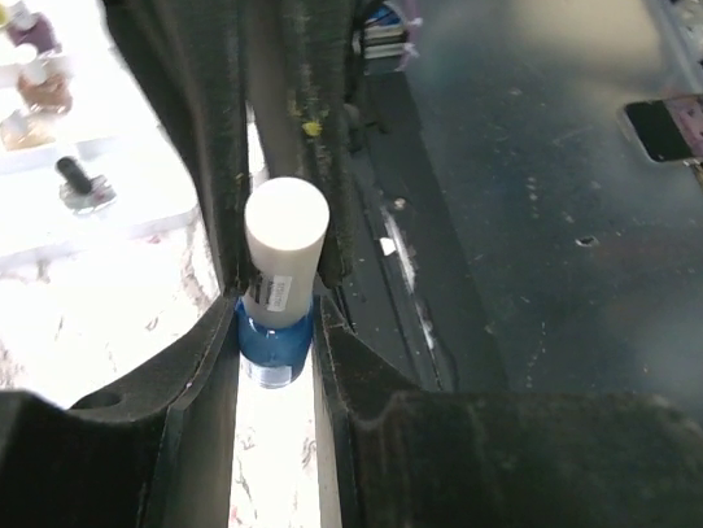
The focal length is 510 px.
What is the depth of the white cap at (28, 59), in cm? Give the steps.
Physical size ≈ 3.1 cm
Endpoints: (22, 44), (38, 83)
Size in pixels = √((38 − 22)² + (83 − 44)²) = 42 px
Distance = focal length × physical size / size in pixels = 510 × 3.1 / 42 = 37.6 cm
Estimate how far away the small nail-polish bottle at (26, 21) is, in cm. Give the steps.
Physical size ≈ 3.1 cm
Endpoints: (7, 29), (43, 14)
Size in pixels = √((43 − 7)² + (29 − 14)²) = 39 px
Distance = focal length × physical size / size in pixels = 510 × 3.1 / 39 = 40.5 cm
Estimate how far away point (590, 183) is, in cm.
52.3
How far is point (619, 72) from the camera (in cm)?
57.5
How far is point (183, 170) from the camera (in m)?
0.444
